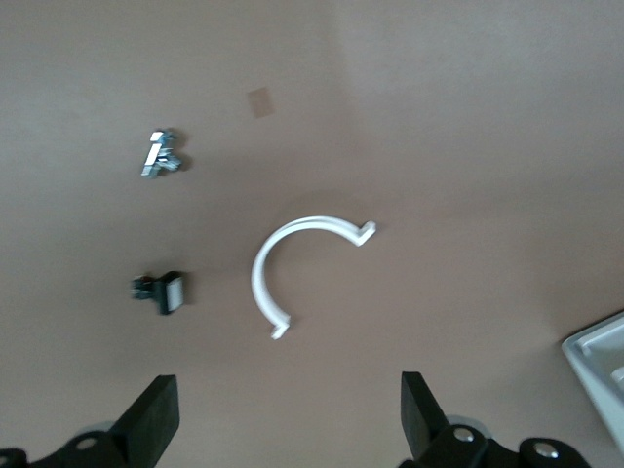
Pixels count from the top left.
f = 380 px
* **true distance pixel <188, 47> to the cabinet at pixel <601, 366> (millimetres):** 605
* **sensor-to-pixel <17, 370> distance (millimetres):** 561
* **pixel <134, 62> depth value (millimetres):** 411
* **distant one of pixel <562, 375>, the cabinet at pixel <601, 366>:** pixel <562, 375>
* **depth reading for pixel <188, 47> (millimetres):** 404
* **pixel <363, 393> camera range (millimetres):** 552
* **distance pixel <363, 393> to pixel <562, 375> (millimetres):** 282
